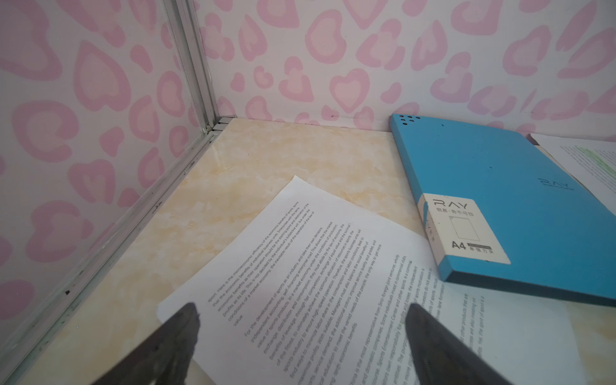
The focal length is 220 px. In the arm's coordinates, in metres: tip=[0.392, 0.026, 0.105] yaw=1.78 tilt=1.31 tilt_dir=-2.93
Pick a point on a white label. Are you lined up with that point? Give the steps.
White label: pixel (467, 229)
Where the gripper would land if lowered straight down: (296, 371)
Offset right in the picture ≈ 0.177 m
Offset up in the picture ≈ 0.106 m
Picture right, in the arm's axes = (cos(yaw), sin(yaw)) = (cos(1.78), sin(1.78)) = (-0.208, 0.978)
Picture up, in the arm's axes = (-sin(yaw), cos(yaw)) = (-0.978, -0.208)
Move = offset right * picture right + offset up * picture up = 0.177 * (-0.208, 0.978) + 0.106 * (-0.978, -0.208) = (-0.140, 0.151) m
Goal = tip + move = (0.392, 0.026) + (-0.140, 0.151) = (0.252, 0.177) m
Length of the move = sqrt((-0.140)^2 + 0.151^2) = 0.206 m
Lined up (within 0.02 m)? 0.206 >= 0.02, so no
